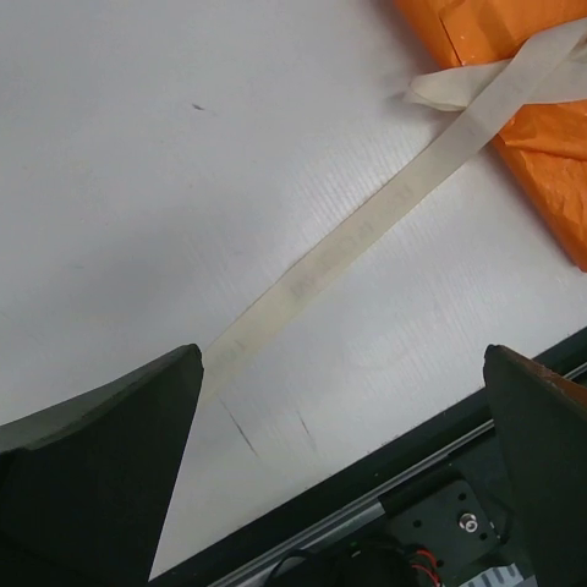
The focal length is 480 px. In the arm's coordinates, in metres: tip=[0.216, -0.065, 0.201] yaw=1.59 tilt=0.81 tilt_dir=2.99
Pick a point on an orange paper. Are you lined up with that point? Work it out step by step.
Orange paper: pixel (579, 155)
Where the gripper would land if lowered straight down: (301, 301)
Gap right in the picture ≈ 0.179 m
Gap up in the picture ≈ 0.096 m
Picture right, in the arm's axes = (cos(yaw), sin(yaw)) = (cos(1.59), sin(1.59)) = (-0.019, 1.000)
Picture up, in the arm's axes = (-sin(yaw), cos(yaw)) = (-1.000, -0.019)
Move = gap right × picture right + gap up × picture up = 0.179 × (-0.019, 1.000) + 0.096 × (-1.000, -0.019) = (-0.099, 0.177) m
Goal = tip + move = (0.216, -0.065) + (-0.099, 0.177) = (0.117, 0.112) m
Length of the move = √((-0.099)² + 0.177²) = 0.203 m
Lined up (within 0.02 m)? 0.203 ≥ 0.02, so no
